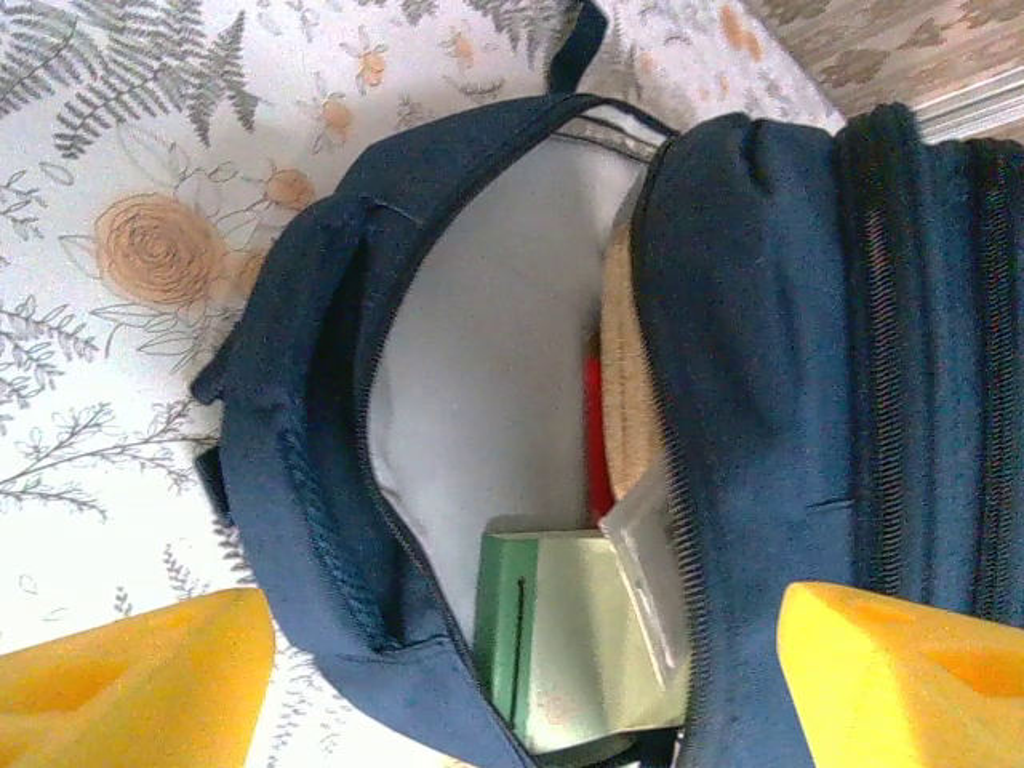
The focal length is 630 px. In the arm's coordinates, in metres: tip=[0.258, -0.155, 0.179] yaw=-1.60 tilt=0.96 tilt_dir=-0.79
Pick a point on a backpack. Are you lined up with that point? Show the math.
Backpack: pixel (826, 284)
Where the gripper would land if it went straight down: (190, 553)
Gap right in the picture ≈ 0.106 m
Gap up in the picture ≈ 0.073 m
Picture right, in the arm's axes = (cos(yaw), sin(yaw)) = (cos(-1.60), sin(-1.60)) = (-0.029, -1.000)
Picture up, in the arm's axes = (-sin(yaw), cos(yaw)) = (1.000, -0.029)
Move = gap right × picture right + gap up × picture up = 0.106 × (-0.029, -1.000) + 0.073 × (1.000, -0.029) = (0.070, -0.108) m
Goal = tip + move = (0.258, -0.155) + (0.070, -0.108) = (0.328, -0.263) m
Distance to move = √(0.070² + (-0.108)²) = 0.129 m
Lined up (within 0.02 m)? 0.129 ≥ 0.02, so no
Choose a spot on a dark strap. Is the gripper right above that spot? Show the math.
Dark strap: pixel (581, 47)
Where the gripper would land if it went straight down: (190, 553)
Gap right in the picture ≈ 0.196 m
Gap up in the picture ≈ 0.290 m
Picture right, in the arm's axes = (cos(yaw), sin(yaw)) = (cos(-1.60), sin(-1.60)) = (-0.029, -1.000)
Picture up, in the arm's axes = (-sin(yaw), cos(yaw)) = (1.000, -0.029)
Move = gap right × picture right + gap up × picture up = 0.196 × (-0.029, -1.000) + 0.290 × (1.000, -0.029) = (0.284, -0.204) m
Goal = tip + move = (0.258, -0.155) + (0.284, -0.204) = (0.542, -0.359) m
Distance to move = √(0.284² + (-0.204)²) = 0.350 m
Lined up (within 0.02 m)? 0.350 ≥ 0.02, so no
